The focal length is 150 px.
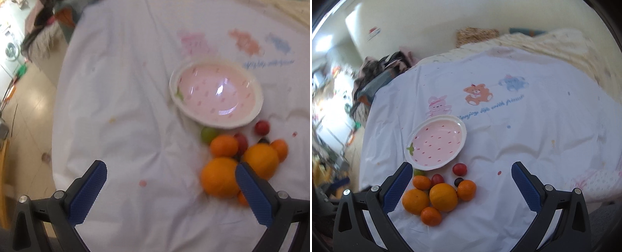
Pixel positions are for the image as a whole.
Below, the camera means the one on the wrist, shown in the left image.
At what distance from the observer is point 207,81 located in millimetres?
321

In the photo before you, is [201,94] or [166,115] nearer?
[166,115]

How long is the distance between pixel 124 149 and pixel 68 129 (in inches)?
5.45

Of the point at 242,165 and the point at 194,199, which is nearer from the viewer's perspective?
the point at 242,165

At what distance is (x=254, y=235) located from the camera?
0.143 metres

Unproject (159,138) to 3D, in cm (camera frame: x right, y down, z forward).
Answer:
(0.8, 2.1, 25.5)

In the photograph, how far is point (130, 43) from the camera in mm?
392

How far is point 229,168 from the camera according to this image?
0.184 m

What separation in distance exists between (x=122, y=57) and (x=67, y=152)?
10.54 inches

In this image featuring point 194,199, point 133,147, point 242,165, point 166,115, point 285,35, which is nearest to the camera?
point 242,165

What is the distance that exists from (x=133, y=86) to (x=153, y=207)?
0.231 m

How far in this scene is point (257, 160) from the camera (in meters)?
0.180

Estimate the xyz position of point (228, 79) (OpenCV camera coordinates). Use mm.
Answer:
(171, -110, 314)

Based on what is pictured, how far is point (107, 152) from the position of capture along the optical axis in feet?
0.801

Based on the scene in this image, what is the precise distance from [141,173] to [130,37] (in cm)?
39.6

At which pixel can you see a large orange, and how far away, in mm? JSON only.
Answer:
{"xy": [220, 176], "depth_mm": 180}

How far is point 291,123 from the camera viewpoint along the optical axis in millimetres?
230

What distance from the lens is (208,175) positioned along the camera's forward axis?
0.628ft
